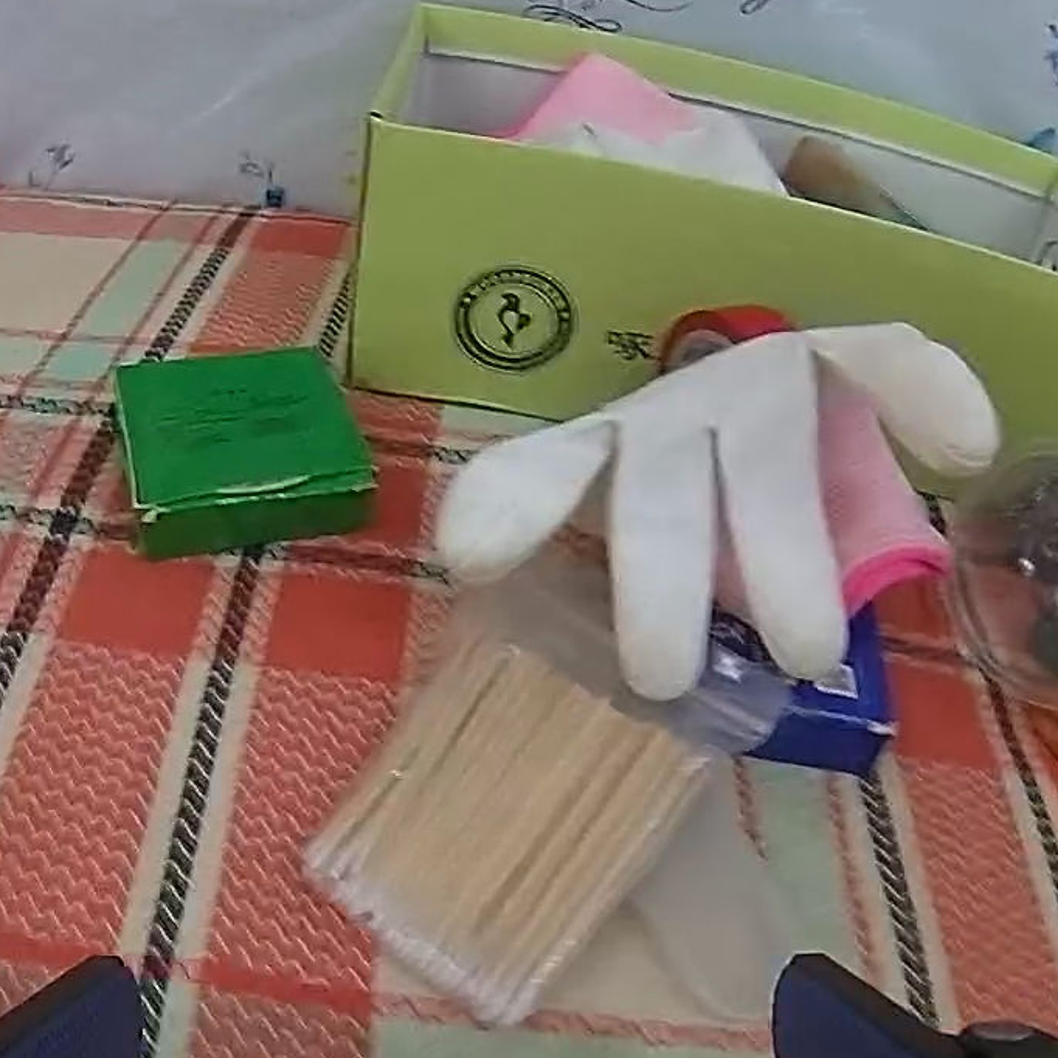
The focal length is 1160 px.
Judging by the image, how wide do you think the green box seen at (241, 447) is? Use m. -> Maybe 0.06 m.
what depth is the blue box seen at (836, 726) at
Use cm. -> It's 26 cm away.
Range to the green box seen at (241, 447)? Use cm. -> The depth is 29 cm.
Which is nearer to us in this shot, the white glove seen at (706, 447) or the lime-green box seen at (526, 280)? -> The white glove is closer.
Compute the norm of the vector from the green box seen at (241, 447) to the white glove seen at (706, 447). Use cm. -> It's about 12 cm.
